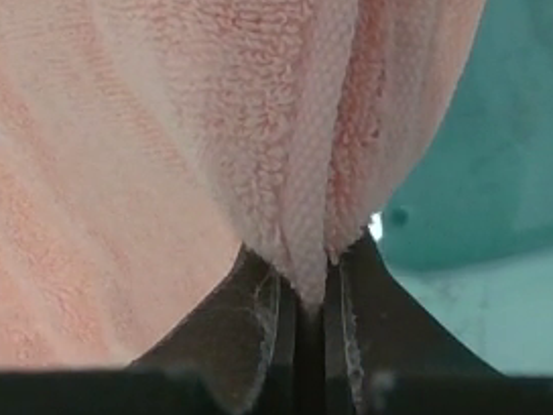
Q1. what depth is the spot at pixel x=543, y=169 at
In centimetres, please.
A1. 32.6

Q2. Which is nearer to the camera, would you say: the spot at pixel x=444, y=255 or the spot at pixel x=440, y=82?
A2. spot at pixel x=440, y=82

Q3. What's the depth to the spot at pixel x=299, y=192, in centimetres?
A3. 11.7

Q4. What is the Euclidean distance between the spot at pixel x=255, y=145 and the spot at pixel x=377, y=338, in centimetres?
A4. 4.2

